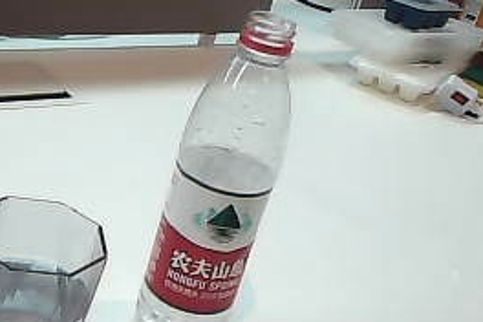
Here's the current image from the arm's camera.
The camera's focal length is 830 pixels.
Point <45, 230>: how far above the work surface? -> about 94 millimetres
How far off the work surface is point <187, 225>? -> about 94 millimetres
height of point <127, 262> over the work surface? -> about 0 millimetres
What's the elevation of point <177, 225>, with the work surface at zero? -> about 90 millimetres
